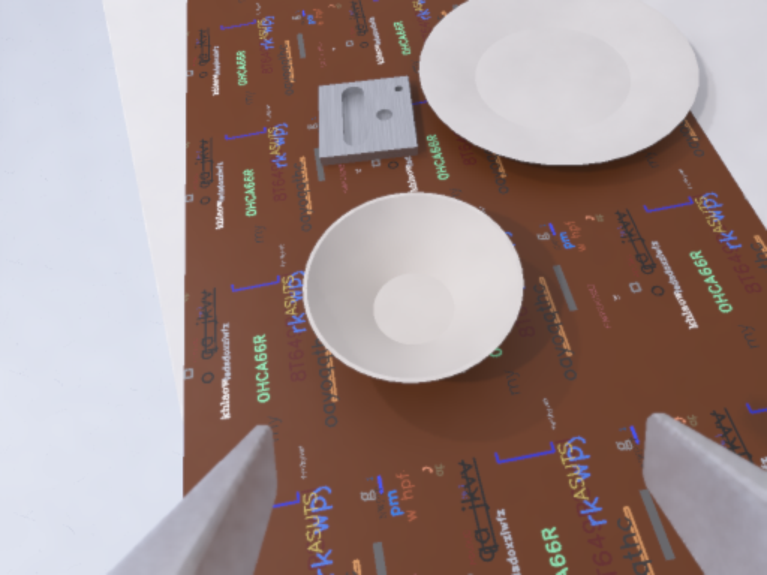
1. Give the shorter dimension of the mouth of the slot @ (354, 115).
0.02 m
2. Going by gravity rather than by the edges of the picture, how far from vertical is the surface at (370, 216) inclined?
39 deg
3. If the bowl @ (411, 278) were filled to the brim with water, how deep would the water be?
0.04 m
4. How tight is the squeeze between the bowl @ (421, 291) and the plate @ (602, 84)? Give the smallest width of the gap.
0.07 m
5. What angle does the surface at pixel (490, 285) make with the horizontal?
45 deg
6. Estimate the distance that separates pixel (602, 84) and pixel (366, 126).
0.20 m
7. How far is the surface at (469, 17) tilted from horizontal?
15 deg
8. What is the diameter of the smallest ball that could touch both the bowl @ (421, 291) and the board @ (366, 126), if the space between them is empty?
0.08 m
